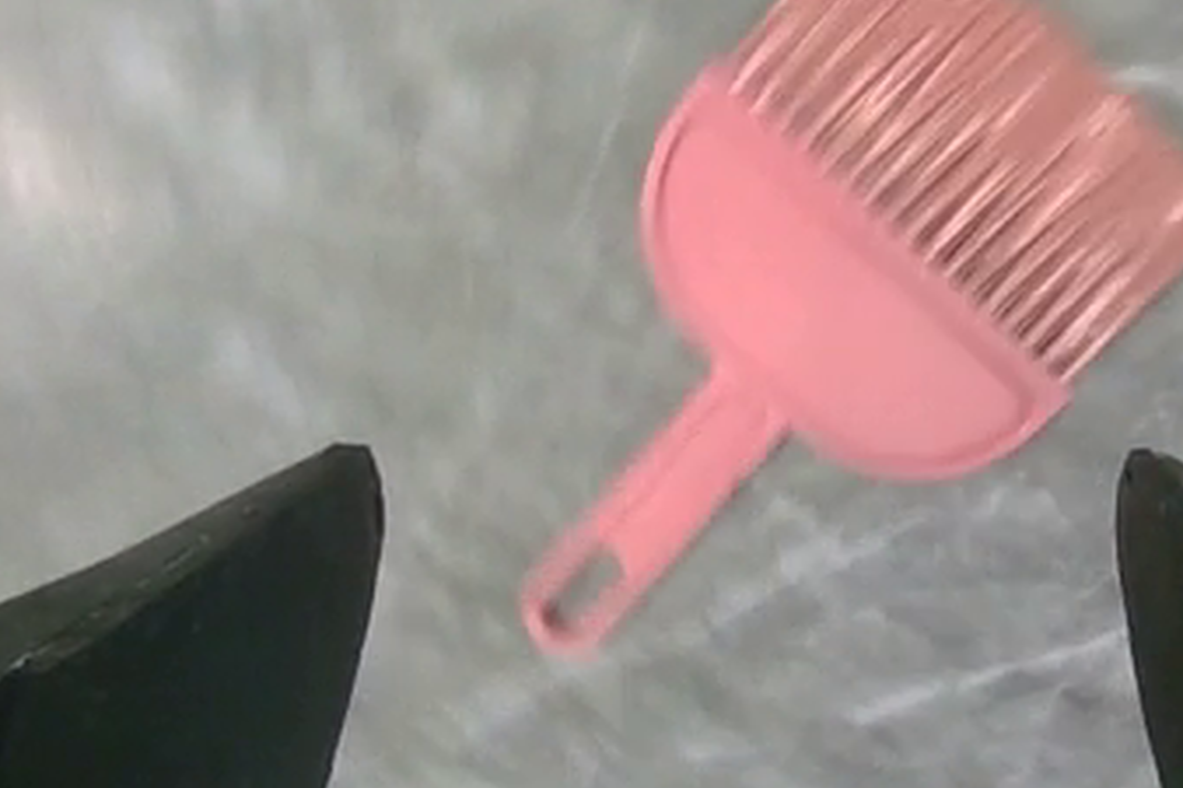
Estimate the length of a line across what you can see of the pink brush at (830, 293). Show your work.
Physical size: about 19.8 cm
Opposite edges: (525, 622), (1071, 36)
Size in pixels = sqrt((1071 - 525)^2 + (622 - 36)^2) = 801 px
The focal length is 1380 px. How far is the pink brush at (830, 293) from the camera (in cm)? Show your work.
Distance from the camera = focal length * physical size / size in pixels = 1380 * 19.8 / 801 = 34.1 cm
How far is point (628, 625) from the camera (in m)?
0.345
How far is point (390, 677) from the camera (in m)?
0.339
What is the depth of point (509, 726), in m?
0.345
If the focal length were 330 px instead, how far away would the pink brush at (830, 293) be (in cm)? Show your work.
Distance from the camera = focal length * physical size / size in pixels = 330 * 19.8 / 801 = 8.2 cm
